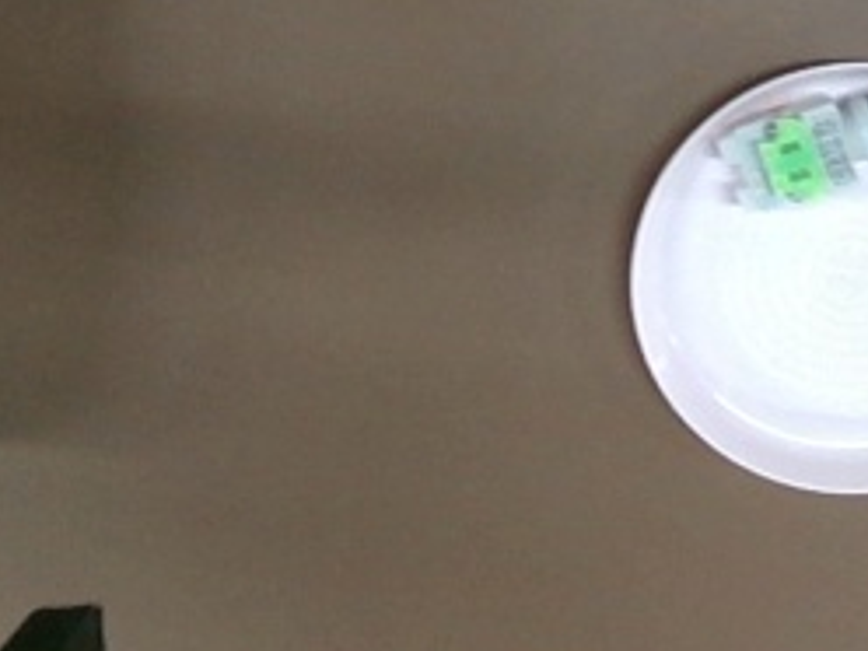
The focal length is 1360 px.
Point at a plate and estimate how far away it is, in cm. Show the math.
Location: (855, 341)
Opposite edges: (857, 64), (857, 491)
Size in pixels = 491 - 64 = 427 px
Physical size ≈ 18.2 cm
Distance = focal length * physical size / size in pixels = 1360 * 18.2 / 427 = 58.0 cm
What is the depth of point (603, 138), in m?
0.570
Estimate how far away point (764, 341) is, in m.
0.578
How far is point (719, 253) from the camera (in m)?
0.573
